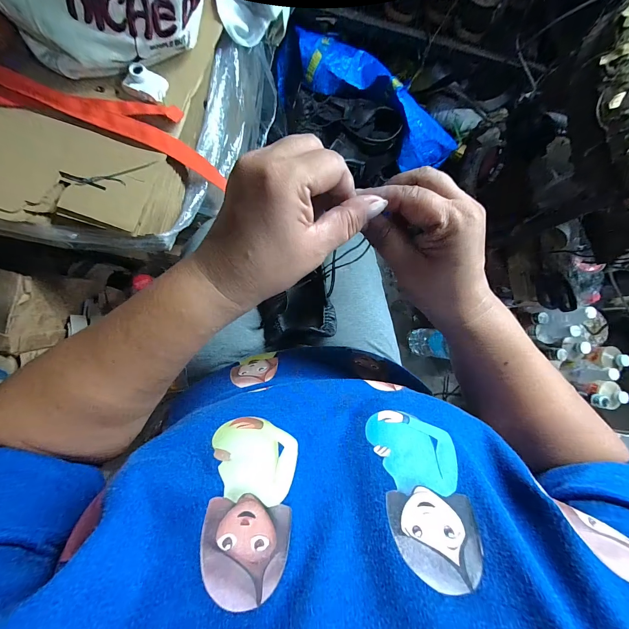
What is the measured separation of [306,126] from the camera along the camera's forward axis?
69.1 centimetres

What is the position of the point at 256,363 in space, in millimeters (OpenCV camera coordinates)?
(-56, 48, 287)

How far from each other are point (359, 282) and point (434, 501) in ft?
0.994

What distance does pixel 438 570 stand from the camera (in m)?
0.133

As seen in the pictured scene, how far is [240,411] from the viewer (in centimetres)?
20.1

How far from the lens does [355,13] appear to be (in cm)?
61.2

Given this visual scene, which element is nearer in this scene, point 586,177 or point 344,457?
point 344,457

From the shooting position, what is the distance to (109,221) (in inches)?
13.22

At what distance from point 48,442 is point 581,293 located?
32.70 inches

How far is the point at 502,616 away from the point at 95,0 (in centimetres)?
53.4

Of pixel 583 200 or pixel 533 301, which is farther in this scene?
pixel 533 301

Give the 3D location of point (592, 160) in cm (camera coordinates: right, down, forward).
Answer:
(34.7, -19.2, 36.8)

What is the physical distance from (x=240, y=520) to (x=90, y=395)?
0.394 ft

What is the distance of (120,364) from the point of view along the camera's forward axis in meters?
0.184

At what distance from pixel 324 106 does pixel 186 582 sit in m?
0.825

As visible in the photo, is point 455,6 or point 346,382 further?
point 455,6

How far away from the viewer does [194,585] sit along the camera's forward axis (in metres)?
0.129

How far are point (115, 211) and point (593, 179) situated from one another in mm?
583

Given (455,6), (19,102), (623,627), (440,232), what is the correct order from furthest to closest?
(455,6)
(19,102)
(440,232)
(623,627)

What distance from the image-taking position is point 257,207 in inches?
6.36

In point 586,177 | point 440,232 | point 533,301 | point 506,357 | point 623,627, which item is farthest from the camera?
point 533,301

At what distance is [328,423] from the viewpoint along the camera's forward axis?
197 millimetres

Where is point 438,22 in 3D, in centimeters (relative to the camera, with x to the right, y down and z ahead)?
(25.9, -60.8, 61.5)
